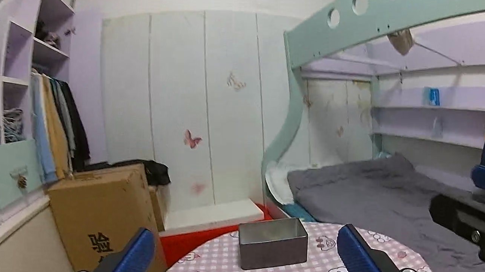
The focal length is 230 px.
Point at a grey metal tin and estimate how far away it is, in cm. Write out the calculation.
Position in the image: (272, 248)
Edges: (238, 246), (308, 240)
Span in pixels = sqrt((308 - 238)**2 + (246 - 240)**2) = 70 px
Real span ~ 14.0 cm
Depth = focal length * real span / span in pixels = 230 * 14.0 / 70 = 46.0 cm
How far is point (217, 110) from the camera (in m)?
1.582
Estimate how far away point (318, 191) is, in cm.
137.5
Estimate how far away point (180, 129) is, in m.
1.535
